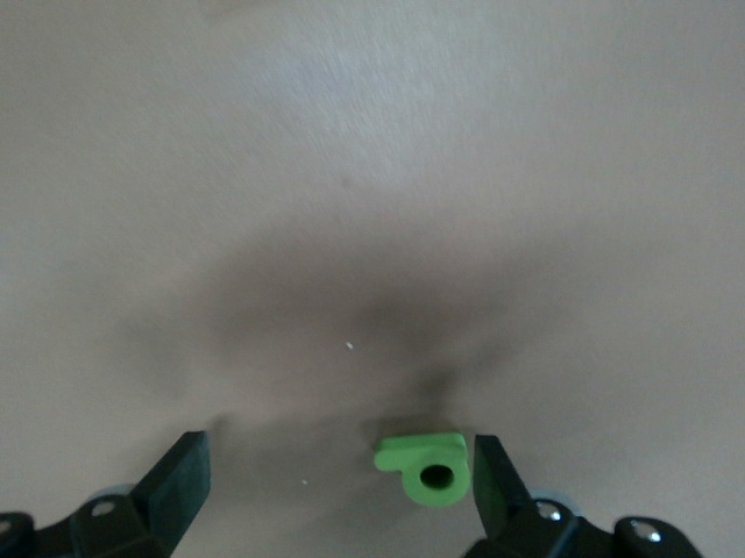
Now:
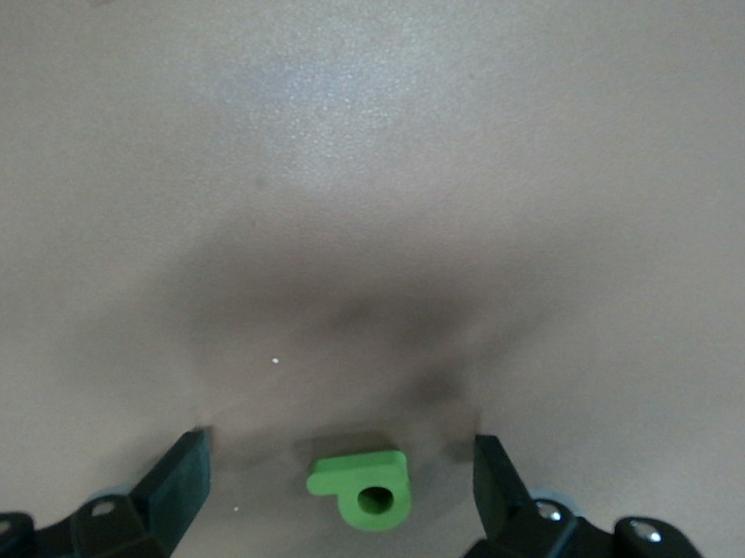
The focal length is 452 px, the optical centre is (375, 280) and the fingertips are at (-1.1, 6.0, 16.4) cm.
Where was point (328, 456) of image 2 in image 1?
[392, 435]
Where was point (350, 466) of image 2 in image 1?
[413, 445]
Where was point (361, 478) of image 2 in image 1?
[423, 456]
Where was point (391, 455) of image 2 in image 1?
[451, 436]
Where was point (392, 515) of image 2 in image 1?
[453, 491]
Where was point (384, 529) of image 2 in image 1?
[444, 504]
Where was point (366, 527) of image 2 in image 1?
[427, 502]
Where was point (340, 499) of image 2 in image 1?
[404, 475]
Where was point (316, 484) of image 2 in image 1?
[382, 460]
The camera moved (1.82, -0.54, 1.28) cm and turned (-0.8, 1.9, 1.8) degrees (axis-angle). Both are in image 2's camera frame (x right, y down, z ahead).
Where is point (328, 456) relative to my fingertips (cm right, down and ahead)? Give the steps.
In image 1: (392, 435)
Lens distortion: small
Corrected for the turn = (392, 435) rotated by (0.8, -1.9, -1.8) degrees = (382, 427)
Parallax in x = 382 − 328 = 54 px
Pixels from centre = 382 − 375 = 7 px
Depth = (focal length × move right − pixels from centre × move ahead) / parallax = (452 × 1.82 − 7 × 1.28) / 54 = (822.64 − 8.96) / 54 = 813.68 / 54 = 15.1 cm
Right of the camera = (x − centre x) × depth / focal length = (328 − 375) × 15.1 / 452 = -1.6 cm
Down from the camera = (y − centre y) × depth / focal length = (456 − 280) × 15.1 / 452 = 5.9 cm
From the fingertips = (right, down, depth) − fingertips = (-1.6, 5.9, 15.1) − (-1.1, 6.0, 16.4) = (-0.5, -0.1, -1.3) cm
Between the fingers? yes
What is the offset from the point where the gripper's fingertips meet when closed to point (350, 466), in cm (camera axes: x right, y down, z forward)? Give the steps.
In image 1: (413, 445)
Lens distortion: small
Corrected for the turn = (413, 445) rotated by (0.8, -1.9, -1.8) degrees = (403, 436)
Parallax in x = 403 − 350 = 53 px
Pixels from centre = 403 − 375 = 28 px
Depth = (focal length × move right − pixels from centre × move ahead) / parallax = (452 × 1.82 − 28 × 1.28) / 53 = (822.64 − 35.84) / 53 = 786.8 / 53 = 14.8 cm
Right of the camera = (x − centre x) × depth / focal length = (350 − 375) × 14.8 / 452 = -0.8 cm
Down from the camera = (y − centre y) × depth / focal length = (466 − 280) × 14.8 / 452 = 6.1 cm
From the fingertips = (right, down, depth) − fingertips = (-0.8, 6.1, 14.8) − (-1.1, 6.0, 16.4) = (0.3, 0.1, -1.6) cm
Between the fingers? yes
